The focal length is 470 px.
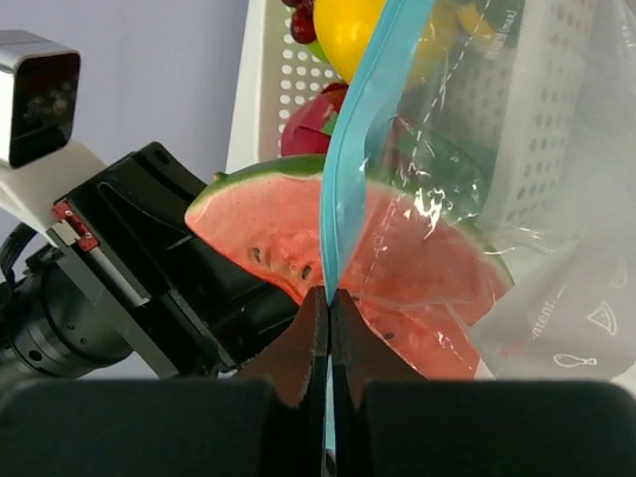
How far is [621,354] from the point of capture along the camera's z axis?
235mm

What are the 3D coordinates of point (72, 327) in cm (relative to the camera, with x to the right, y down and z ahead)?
(-10.6, 3.9, 20.4)

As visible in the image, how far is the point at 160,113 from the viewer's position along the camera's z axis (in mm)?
615

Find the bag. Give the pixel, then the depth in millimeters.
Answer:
[615, 185], 229 millimeters

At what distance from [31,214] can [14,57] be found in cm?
5.5

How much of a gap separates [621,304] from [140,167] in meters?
0.24

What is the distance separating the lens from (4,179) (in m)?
0.17

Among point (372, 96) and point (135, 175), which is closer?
point (372, 96)

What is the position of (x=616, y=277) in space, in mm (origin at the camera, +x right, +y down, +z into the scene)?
(157, 20, 236)

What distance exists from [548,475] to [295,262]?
12.1cm

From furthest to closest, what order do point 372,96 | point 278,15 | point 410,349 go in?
point 278,15 → point 410,349 → point 372,96

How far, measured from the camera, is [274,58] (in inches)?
14.24

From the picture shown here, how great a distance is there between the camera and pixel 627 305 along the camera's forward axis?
23.2 centimetres

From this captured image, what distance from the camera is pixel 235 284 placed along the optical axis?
8.11 inches

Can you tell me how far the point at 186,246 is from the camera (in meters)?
0.20

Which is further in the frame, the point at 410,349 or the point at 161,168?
the point at 161,168

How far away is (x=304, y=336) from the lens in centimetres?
10.1

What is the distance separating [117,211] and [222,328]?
0.207ft
